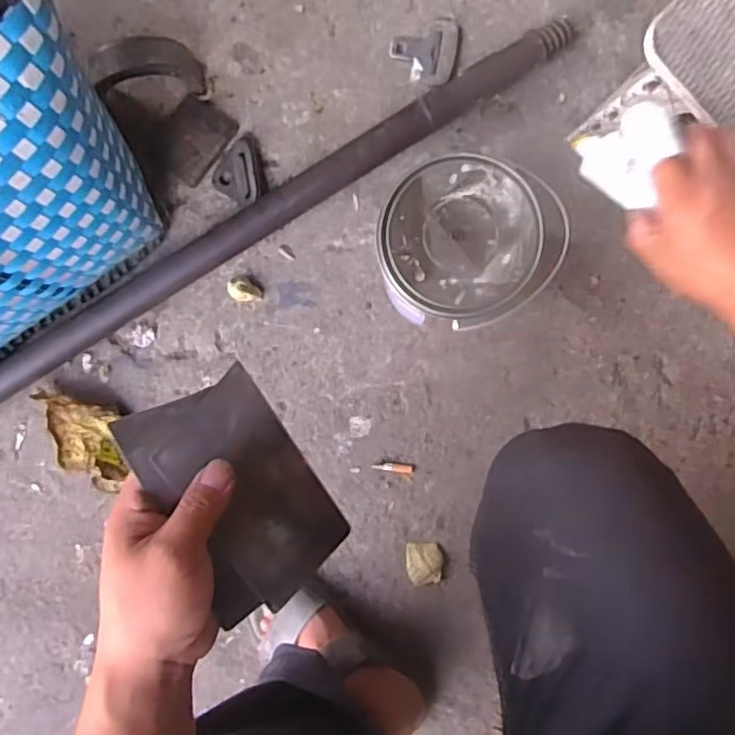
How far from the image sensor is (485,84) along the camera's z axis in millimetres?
743

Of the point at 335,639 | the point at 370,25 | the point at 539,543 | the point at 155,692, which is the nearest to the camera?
the point at 155,692

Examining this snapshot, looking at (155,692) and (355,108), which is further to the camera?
(355,108)

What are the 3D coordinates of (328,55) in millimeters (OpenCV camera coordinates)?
(-47, -375, 779)

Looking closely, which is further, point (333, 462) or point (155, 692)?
point (333, 462)

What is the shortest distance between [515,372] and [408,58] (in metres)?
0.395

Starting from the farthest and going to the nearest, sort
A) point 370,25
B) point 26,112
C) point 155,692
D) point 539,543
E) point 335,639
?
point 370,25, point 335,639, point 26,112, point 539,543, point 155,692

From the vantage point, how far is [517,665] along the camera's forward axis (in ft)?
1.496

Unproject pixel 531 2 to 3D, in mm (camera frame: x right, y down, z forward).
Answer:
(192, -426, 763)

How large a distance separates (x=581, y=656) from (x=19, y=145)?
58.0 centimetres

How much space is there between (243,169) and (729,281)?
56.0cm

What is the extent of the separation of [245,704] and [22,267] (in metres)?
0.457

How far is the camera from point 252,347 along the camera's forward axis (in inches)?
30.92

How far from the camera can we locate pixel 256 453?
37.4cm

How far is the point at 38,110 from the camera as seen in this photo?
51.4 cm

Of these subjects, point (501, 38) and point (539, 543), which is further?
point (501, 38)

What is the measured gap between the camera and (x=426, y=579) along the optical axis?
749 mm

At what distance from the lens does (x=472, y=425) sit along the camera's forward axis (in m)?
0.766

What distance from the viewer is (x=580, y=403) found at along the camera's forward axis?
755 millimetres

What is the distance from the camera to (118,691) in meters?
0.306

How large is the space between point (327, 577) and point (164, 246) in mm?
456

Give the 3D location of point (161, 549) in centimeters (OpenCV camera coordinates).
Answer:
(-10.3, 9.1, 31.3)

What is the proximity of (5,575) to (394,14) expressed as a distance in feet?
2.782
